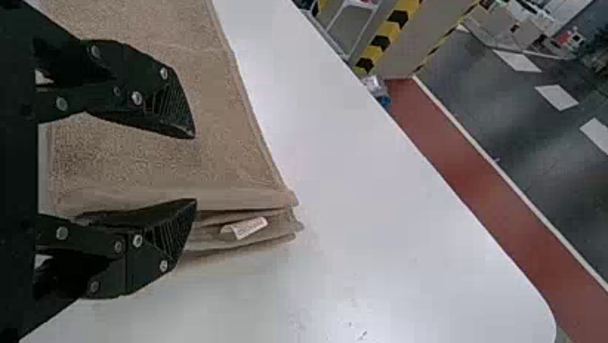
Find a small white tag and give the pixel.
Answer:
(244,228)
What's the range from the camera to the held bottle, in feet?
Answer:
Can't see any held bottle.
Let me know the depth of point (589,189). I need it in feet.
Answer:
10.9
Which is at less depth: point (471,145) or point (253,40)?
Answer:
point (253,40)
